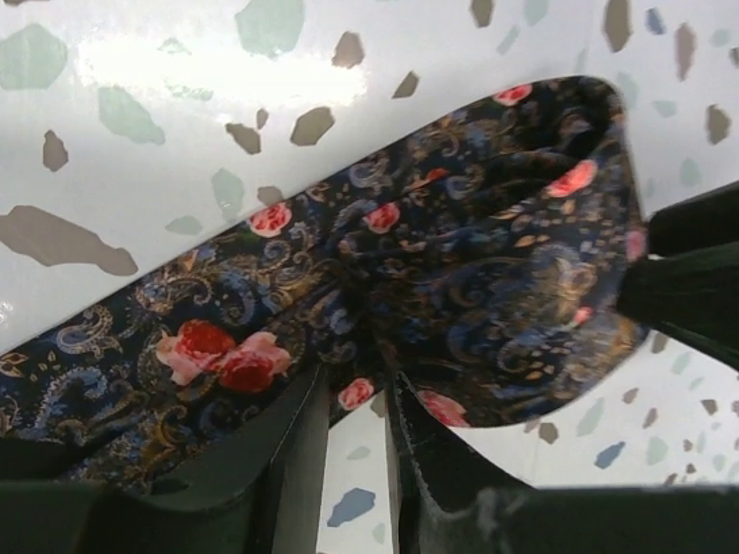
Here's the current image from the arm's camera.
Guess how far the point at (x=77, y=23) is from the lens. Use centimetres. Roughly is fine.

Estimated at 12 cm.

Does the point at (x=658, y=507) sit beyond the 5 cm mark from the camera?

No

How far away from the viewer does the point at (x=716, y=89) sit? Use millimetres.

Looks like 221 mm.

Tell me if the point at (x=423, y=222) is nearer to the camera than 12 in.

Yes

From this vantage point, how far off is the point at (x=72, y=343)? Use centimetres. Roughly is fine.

The depth is 13 cm.

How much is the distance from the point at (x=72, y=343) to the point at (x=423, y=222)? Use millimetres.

My estimate is 97 mm.

